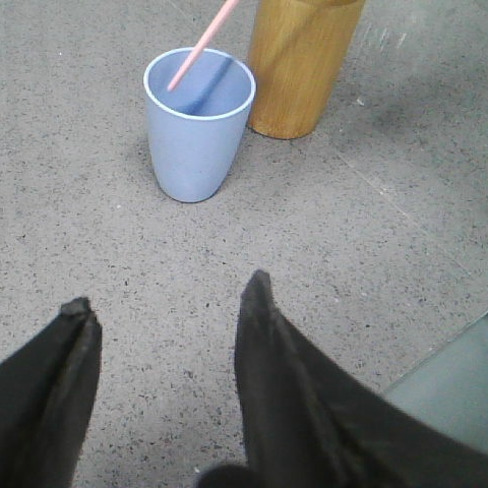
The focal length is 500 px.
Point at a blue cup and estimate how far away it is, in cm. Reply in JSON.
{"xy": [198, 119], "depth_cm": 32.6}
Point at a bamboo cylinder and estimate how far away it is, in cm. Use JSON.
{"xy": [302, 36], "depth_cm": 38.8}
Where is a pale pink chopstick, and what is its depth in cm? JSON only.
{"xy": [180, 73], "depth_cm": 37.2}
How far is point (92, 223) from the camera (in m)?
0.403
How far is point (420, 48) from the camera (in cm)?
57.5
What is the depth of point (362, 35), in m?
0.587
